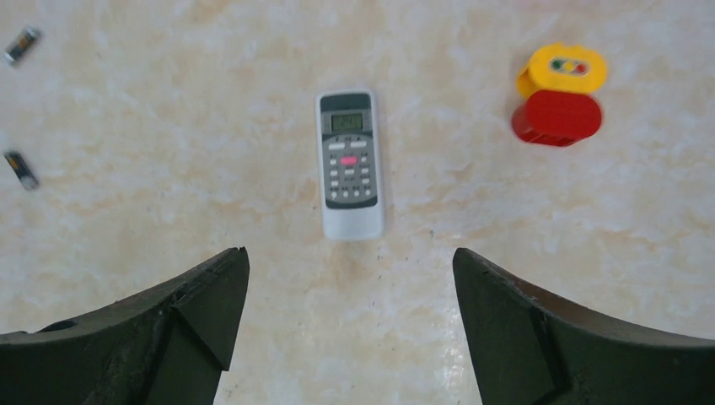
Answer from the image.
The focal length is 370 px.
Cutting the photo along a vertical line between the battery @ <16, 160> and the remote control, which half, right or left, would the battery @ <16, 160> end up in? Left.
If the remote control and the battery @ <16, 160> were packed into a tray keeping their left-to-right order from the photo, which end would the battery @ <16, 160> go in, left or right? Left.
